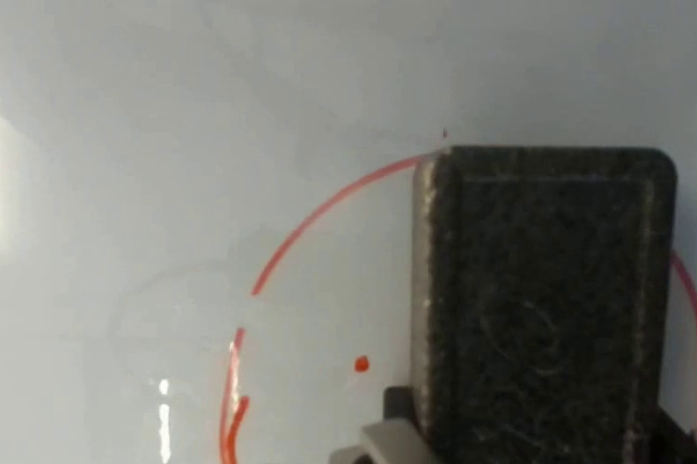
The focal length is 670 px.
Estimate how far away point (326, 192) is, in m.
0.162
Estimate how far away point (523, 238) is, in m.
0.130
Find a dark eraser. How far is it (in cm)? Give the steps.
Position in the image: (544, 221)
Opposite edges: (411, 357), (660, 362)
Size in the image = √((660 - 411)² + (362 - 357)²) = 249 px
True size ≈ 5.0 cm
Distance = focal length × true size / size in the image = 670 × 5.0 / 249 = 13.5 cm
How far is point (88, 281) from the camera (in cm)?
16.4
